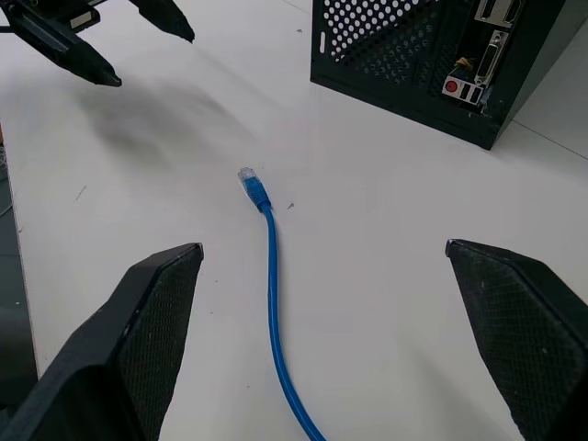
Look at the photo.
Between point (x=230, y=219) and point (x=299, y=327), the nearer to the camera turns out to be point (x=299, y=327).
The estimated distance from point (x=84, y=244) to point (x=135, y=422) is 7.8 inches.
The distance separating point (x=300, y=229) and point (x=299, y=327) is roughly 2.7 inches.
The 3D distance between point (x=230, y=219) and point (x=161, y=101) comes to 6.5 inches.
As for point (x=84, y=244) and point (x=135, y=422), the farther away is point (x=84, y=244).
